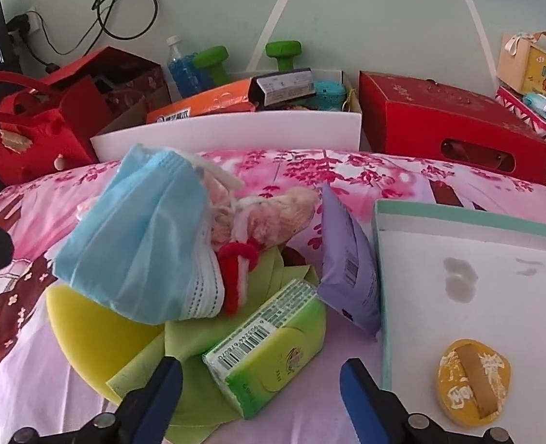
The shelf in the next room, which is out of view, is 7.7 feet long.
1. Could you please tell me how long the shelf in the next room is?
The shelf in the next room is 7.7 feet long.
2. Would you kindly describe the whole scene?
A pile of items, including a face mask, a folded cloth, a packet and a barcoded package, sits on a table with a floral cover. An open container with a yellow item inside is on the right, and boxes, a bag and a bottle stand near the wall at the back. Dark gripper tips are visible along the bottom edge.
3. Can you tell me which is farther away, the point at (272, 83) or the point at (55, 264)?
Of the point at (272, 83) and the point at (55, 264), the one sitting further away is the point at (272, 83).
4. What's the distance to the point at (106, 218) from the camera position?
The point at (106, 218) is at a depth of 4.4in.
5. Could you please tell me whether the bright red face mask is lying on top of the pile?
There is a face mask on top of the pile, but it is light blue rather than bright red.
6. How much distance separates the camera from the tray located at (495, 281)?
The tray located at (495, 281) appears at a camera distance of 7.3in.
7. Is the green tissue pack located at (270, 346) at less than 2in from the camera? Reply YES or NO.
NO.
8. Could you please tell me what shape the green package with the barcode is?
It is a rectangular box shape.
